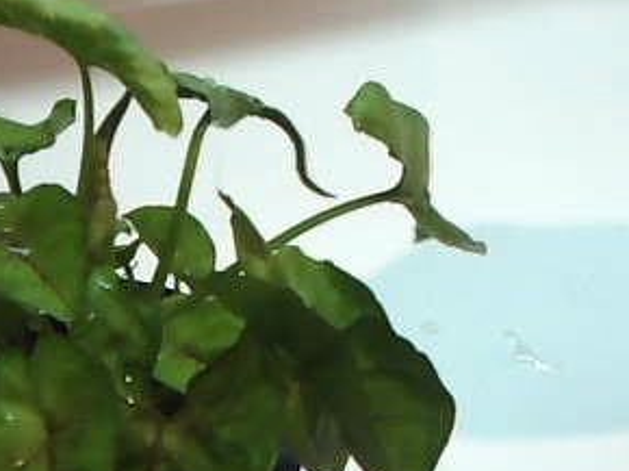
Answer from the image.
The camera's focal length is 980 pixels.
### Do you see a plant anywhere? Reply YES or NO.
YES.

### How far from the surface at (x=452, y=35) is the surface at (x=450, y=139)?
About 0.134 metres.

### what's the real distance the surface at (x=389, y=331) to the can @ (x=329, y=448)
Not in frame.

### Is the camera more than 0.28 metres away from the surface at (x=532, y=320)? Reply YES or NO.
YES.

